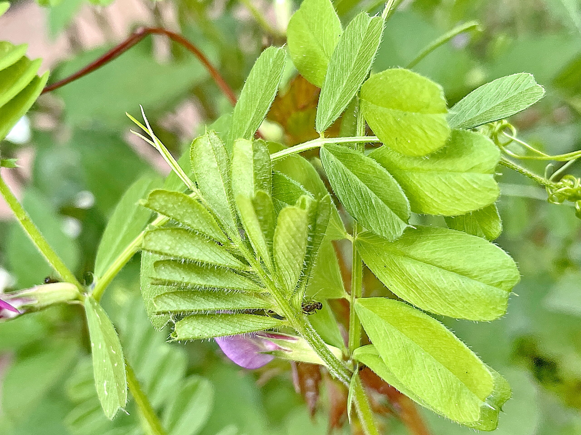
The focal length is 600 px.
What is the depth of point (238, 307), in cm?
7.3
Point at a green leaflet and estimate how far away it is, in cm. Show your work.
Pixel: (443, 271)
Endpoints: (357, 247), (510, 289)
Size in the image = sqrt((510 - 357)^2 + (289 - 247)^2) = 159 px
True size ≈ 1.9 cm
Distance = focal length * true size / size in the image = 600 * 1.9 / 159 = 7.2 cm
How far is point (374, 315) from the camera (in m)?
0.079
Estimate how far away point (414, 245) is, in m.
0.075
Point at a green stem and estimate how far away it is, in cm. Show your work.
Pixel: (355, 260)
Endpoints: (350, 354), (359, 103)
Size in the image = sqrt((359 - 350)^2 + (354 - 103)^2) = 251 px
True size ≈ 3.5 cm
Distance = focal length * true size / size in the image = 600 * 3.5 / 251 = 8.4 cm
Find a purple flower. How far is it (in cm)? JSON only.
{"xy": [250, 348], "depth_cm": 8.4}
